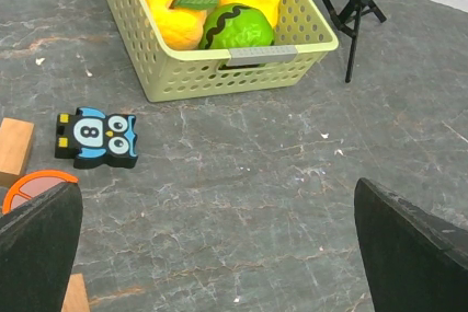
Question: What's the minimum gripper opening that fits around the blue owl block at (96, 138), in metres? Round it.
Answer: 0.07 metres

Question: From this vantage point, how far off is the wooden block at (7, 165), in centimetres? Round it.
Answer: 36 centimetres

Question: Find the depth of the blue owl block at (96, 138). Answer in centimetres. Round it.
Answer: 41 centimetres

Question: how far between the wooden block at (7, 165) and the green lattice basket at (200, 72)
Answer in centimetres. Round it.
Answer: 19 centimetres

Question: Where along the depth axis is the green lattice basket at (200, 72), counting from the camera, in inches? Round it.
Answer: 18 inches

